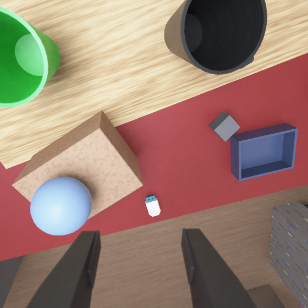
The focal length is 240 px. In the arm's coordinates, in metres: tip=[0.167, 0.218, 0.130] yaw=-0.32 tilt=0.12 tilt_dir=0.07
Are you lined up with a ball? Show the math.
Ball: at (61, 205)
Going straight down, the gripper lands at: (121, 116)
Gap right in the picture ≈ -0.060 m
Gap up in the picture ≈ -0.044 m
Picture right, in the arm's axes = (cos(yaw), sin(yaw)) = (cos(-0.32), sin(-0.32)) = (0.949, -0.315)
Picture up, in the arm's axes = (-sin(yaw), cos(yaw)) = (0.315, 0.949)
Move = gap right × picture right + gap up × picture up = -0.060 × (0.949, -0.315) + (-0.044) × (0.315, 0.949) = (-0.071, -0.023) m
New position = tip + move = (0.167, 0.218) + (-0.071, -0.023) = (0.096, 0.195) m
Length of the move = √((-0.071)² + (-0.023)²) = 0.075 m
Lined up (within 0.02 m)? 0.075 ≥ 0.02, so no
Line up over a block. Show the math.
Block: at (224, 126)
Going straight down, the gripper lands at: (121, 116)
Gap right in the picture ≈ 0.138 m
Gap up in the picture ≈ -0.011 m
Picture right, in the arm's axes = (cos(yaw), sin(yaw)) = (cos(-0.32), sin(-0.32)) = (0.949, -0.315)
Picture up, in the arm's axes = (-sin(yaw), cos(yaw)) = (0.315, 0.949)
Move = gap right × picture right + gap up × picture up = 0.138 × (0.949, -0.315) + (-0.011) × (0.315, 0.949) = (0.127, -0.054) m
New position = tip + move = (0.167, 0.218) + (0.127, -0.054) = (0.294, 0.164) m
Length of the move = √(0.127² + (-0.054)²) = 0.138 m
Lined up before the move (within 0.02 m)? 0.138 ≥ 0.02, so no
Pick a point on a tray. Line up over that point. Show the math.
Tray: at (263, 151)
Going straight down, the gripper lands at: (121, 116)
Gap right in the picture ≈ 0.220 m
Gap up in the picture ≈ -0.062 m
Picture right, in the arm's axes = (cos(yaw), sin(yaw)) = (cos(-0.32), sin(-0.32)) = (0.949, -0.315)
Picture up, in the arm's axes = (-sin(yaw), cos(yaw)) = (0.315, 0.949)
Move = gap right × picture right + gap up × picture up = 0.220 × (0.949, -0.315) + (-0.062) × (0.315, 0.949) = (0.189, -0.128) m
New position = tip + move = (0.167, 0.218) + (0.189, -0.128) = (0.356, 0.090) m
Length of the move = √(0.189² + (-0.128)²) = 0.228 m
Lined up before the move (within 0.02 m)? 0.228 ≥ 0.02, so no
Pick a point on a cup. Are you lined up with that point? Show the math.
Cup: at (24, 60)
Going straight down, the gripper lands at: (121, 116)
Gap right in the picture ≈ -0.107 m
Gap up in the picture ≈ 0.070 m
Picture right, in the arm's axes = (cos(yaw), sin(yaw)) = (cos(-0.32), sin(-0.32)) = (0.949, -0.315)
Picture up, in the arm's axes = (-sin(yaw), cos(yaw)) = (0.315, 0.949)
Move = gap right × picture right + gap up × picture up = -0.107 × (0.949, -0.315) + 0.070 × (0.315, 0.949) = (-0.079, 0.100) m
New position = tip + move = (0.167, 0.218) + (-0.079, 0.100) = (0.088, 0.318) m
Length of the move = √((-0.079)² + 0.100²) = 0.127 m
Lined up (within 0.02 m)? 0.127 ≥ 0.02, so no
